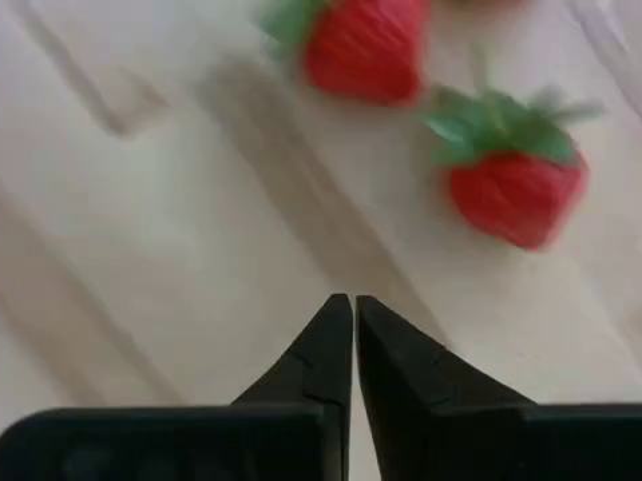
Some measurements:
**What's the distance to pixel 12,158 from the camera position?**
0.116 m

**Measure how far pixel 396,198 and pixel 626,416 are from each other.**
0.094 m

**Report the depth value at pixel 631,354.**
0.142 m

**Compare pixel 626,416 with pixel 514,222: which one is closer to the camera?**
Pixel 626,416

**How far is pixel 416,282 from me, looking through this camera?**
0.130 m

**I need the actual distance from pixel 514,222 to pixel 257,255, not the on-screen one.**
0.070 m

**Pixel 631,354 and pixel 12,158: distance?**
0.196 m

